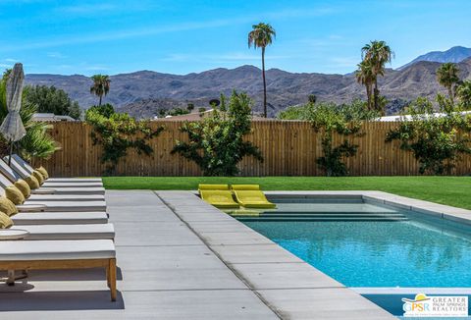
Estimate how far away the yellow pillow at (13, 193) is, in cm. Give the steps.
Opposite edges: (6, 187), (23, 202)
True span: about 31.5 cm
Apparent span = sqrt((23 - 6)^2 + (202 - 187)^2) = 23 px
Focal length: about 720 px
Distance from the camera = focal length * true span / apparent span = 720 * 31.5 / 23 = 986.1 cm
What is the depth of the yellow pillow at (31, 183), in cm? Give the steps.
Opposite edges: (28, 175), (37, 188)
True span: about 28.6 cm
Apparent span = sqrt((37 - 28)^2 + (188 - 175)^2) = 16 px
Distance from the camera = focal length * true span / apparent span = 720 * 28.6 / 16 = 1287.0 cm
